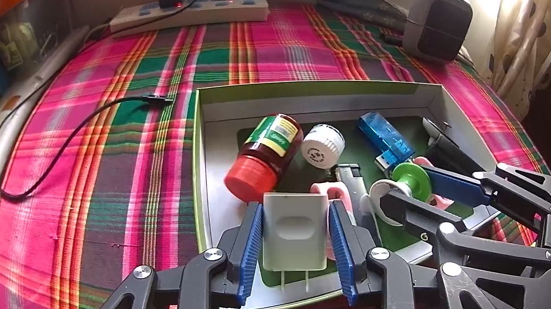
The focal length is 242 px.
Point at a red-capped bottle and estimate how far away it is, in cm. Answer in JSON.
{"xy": [266, 156], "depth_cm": 13.7}
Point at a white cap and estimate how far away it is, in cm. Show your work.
Position in the image: (322, 146)
Opposite edges: (313, 166), (333, 126)
Apparent span = √((333 - 313)² + (166 - 126)²) = 45 px
Actual span ≈ 3.0 cm
Depth = focal length × actual span / apparent span = 242 × 3.0 / 45 = 16.1 cm
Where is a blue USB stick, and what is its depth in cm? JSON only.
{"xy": [385, 140], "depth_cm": 18.2}
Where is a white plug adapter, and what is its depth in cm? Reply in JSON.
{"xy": [295, 235], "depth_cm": 10.9}
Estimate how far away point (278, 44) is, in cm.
28.4
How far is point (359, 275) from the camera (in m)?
0.071
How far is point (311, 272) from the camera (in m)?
0.126
